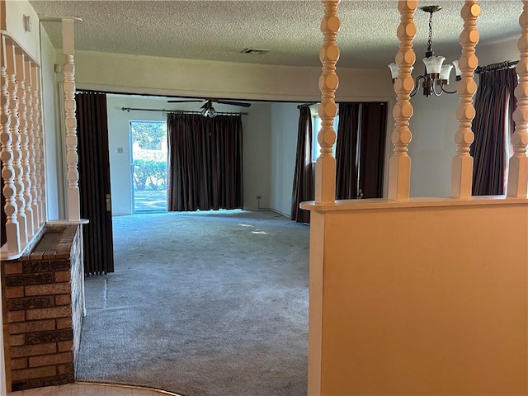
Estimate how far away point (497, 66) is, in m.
3.730
